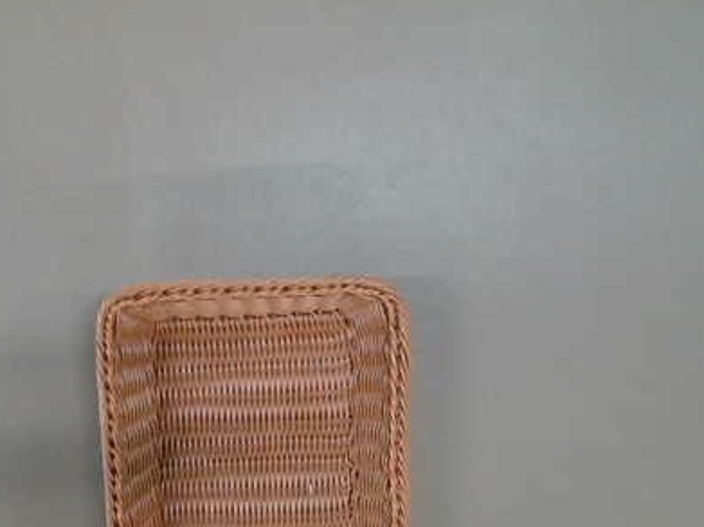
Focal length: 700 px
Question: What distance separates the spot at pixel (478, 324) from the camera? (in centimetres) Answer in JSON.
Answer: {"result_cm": 61.8}

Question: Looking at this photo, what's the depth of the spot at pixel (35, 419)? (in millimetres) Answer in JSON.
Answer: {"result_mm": 570}

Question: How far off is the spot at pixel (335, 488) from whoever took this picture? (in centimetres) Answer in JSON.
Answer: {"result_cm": 60.1}

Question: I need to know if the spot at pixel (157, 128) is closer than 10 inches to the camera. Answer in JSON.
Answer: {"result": false}

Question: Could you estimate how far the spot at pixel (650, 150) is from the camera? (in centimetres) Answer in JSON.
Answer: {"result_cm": 63.1}

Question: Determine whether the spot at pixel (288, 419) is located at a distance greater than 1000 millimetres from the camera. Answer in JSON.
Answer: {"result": false}

